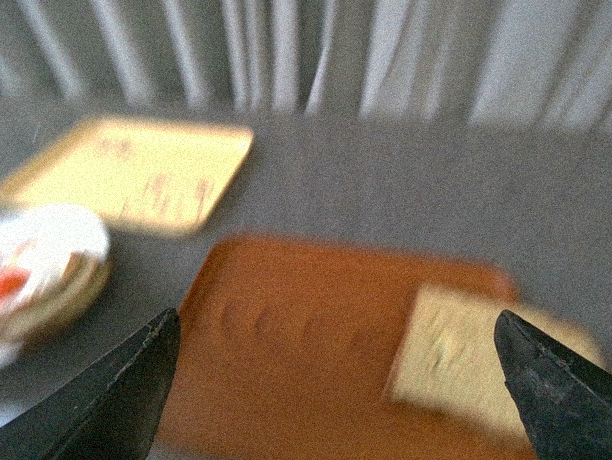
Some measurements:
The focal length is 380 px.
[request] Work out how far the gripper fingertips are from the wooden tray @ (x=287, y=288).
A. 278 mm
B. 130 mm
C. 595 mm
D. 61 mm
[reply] A
